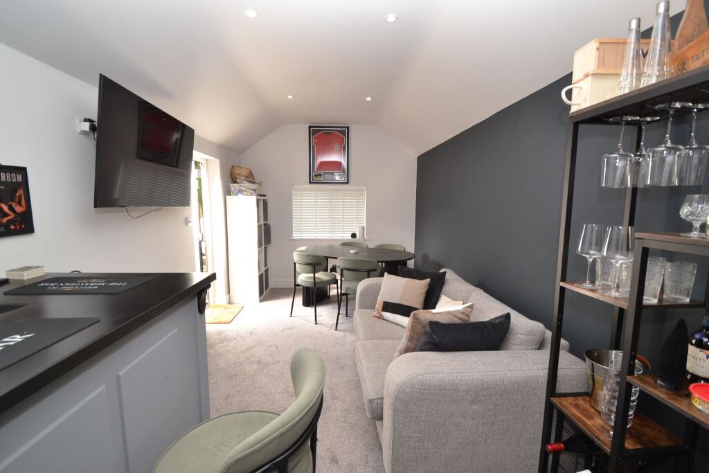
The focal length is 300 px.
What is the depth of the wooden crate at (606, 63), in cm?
114.4
